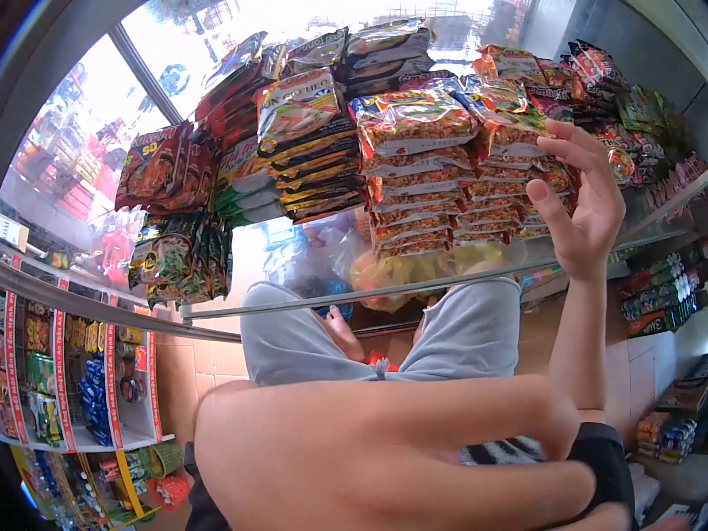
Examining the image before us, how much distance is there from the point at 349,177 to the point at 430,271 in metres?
0.57

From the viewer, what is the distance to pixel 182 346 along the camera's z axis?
3.808 ft

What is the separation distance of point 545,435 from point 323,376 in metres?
0.39

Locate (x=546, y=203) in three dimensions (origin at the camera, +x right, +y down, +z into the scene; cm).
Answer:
(14.7, -4.9, 16.8)

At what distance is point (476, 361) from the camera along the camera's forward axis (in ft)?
1.44

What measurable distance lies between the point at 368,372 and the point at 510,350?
280 millimetres

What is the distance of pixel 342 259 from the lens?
0.96 m

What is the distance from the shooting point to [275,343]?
49.1cm

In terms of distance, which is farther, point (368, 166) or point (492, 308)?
point (492, 308)

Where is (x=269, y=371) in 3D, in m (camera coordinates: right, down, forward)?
(-0.166, 0.203, 0.480)

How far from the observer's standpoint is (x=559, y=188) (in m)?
0.35

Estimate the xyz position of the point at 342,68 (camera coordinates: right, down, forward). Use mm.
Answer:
(-26, -321, 362)

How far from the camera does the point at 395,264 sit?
34.04 inches

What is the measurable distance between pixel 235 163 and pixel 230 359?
1.00m

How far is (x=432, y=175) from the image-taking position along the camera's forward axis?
11.63 inches

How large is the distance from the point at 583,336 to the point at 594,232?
0.14 metres

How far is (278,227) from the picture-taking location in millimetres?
1050

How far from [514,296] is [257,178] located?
1.791 ft

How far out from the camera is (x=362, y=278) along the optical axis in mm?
880
